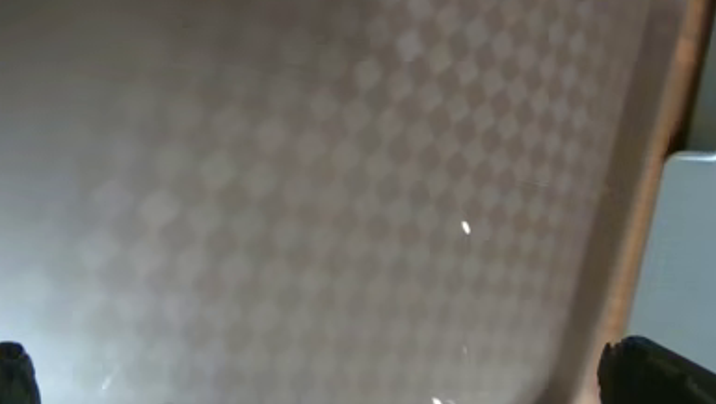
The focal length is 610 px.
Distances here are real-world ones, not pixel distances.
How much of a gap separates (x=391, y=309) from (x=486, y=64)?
0.404ft

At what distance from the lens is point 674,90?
0.375 metres

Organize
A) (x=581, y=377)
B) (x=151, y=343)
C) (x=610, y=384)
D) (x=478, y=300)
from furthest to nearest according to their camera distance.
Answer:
(x=581, y=377), (x=478, y=300), (x=151, y=343), (x=610, y=384)

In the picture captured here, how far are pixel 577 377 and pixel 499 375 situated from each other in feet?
0.168

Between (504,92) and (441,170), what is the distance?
0.171 feet

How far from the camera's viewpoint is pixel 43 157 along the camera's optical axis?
18.8 cm

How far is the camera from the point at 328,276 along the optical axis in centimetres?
25.9

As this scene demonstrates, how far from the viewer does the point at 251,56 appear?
0.221 m

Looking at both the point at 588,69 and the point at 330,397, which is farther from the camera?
the point at 588,69

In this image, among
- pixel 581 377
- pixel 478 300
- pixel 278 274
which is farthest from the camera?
pixel 581 377

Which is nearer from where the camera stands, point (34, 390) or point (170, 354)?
point (34, 390)

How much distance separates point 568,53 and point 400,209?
0.127 m

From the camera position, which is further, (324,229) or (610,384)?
(324,229)

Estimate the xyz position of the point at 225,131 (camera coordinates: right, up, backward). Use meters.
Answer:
(-0.049, 0.026, -0.221)

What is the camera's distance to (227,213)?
228mm

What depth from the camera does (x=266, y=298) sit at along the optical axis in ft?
0.804

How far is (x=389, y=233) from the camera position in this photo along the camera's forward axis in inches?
10.78

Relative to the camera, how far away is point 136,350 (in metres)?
0.219

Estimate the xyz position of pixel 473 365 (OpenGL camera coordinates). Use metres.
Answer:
(0.058, -0.084, -0.321)

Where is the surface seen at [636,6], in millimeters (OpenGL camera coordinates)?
(154, 109, -338)

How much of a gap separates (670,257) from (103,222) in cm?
32.4

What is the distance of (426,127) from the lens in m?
0.274

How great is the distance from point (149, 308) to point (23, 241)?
0.050 metres
